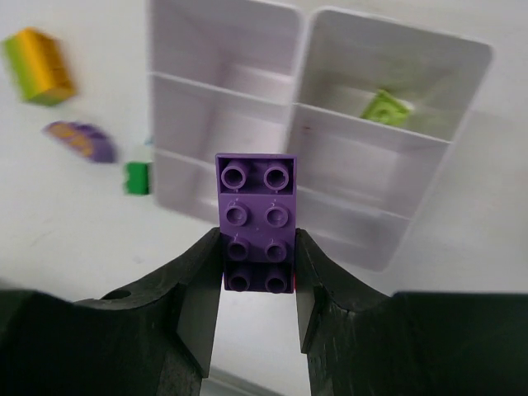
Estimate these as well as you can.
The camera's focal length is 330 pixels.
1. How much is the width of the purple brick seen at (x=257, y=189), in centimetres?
around 3.0 cm
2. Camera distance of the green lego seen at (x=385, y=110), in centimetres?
around 28.0 cm
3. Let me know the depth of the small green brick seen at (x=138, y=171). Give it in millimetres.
around 305 mm
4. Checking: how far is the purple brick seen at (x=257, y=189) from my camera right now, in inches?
around 5.0 in
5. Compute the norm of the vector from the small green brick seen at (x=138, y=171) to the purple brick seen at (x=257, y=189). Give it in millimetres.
around 215 mm
